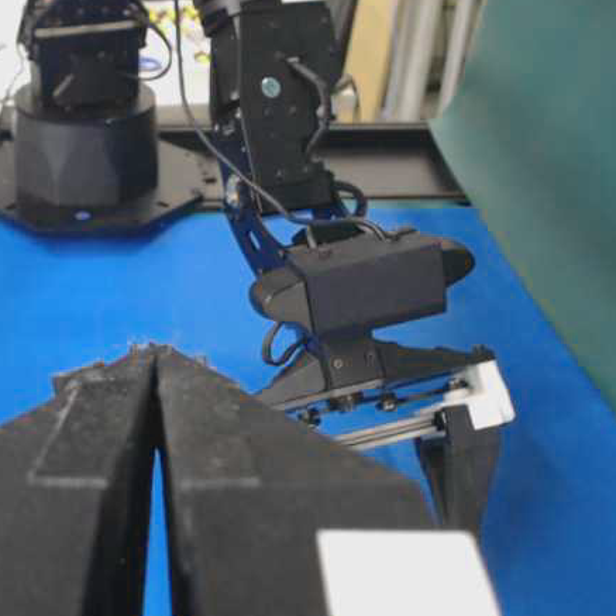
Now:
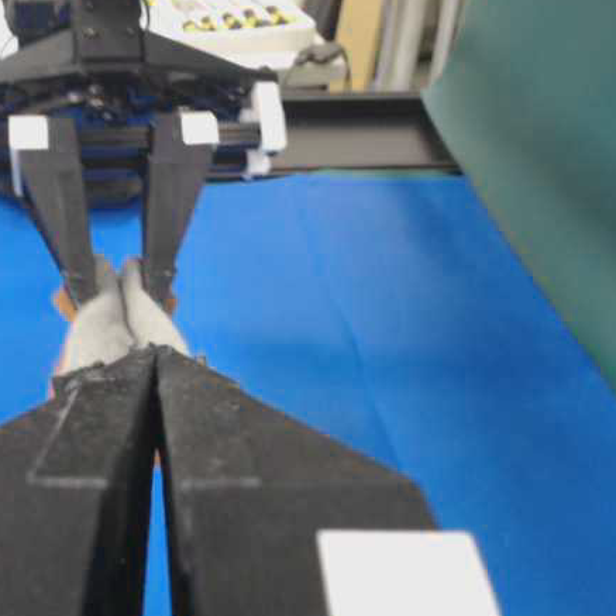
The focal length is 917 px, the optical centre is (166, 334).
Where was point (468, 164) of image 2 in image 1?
[475, 194]
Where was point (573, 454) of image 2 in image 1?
[583, 483]
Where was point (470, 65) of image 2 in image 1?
[478, 97]
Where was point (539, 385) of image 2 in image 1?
[548, 414]
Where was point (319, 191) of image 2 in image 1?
hidden
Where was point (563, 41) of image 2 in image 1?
[570, 75]
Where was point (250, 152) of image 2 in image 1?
moved
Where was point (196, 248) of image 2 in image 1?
[208, 276]
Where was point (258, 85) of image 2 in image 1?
moved
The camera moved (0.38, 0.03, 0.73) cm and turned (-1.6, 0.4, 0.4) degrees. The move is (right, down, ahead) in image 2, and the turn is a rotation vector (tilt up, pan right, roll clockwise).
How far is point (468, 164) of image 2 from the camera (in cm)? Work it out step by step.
In image 1: (475, 194)
Lens distortion: small
With the camera's turn undone = (475, 194) rotated by (1.6, -0.4, -0.4) degrees = (468, 166)
Disparity in y = 166 − 164 = 2 px, too small to triangulate
Depth ≈ 80.6 cm
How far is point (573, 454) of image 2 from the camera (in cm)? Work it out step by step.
In image 1: (583, 483)
Lens distortion: small
With the camera's turn undone = (583, 483) rotated by (1.6, -0.4, -0.4) degrees = (575, 454)
Disparity in x = 575 − 573 = 2 px, too small to triangulate
Depth ≈ 52.9 cm
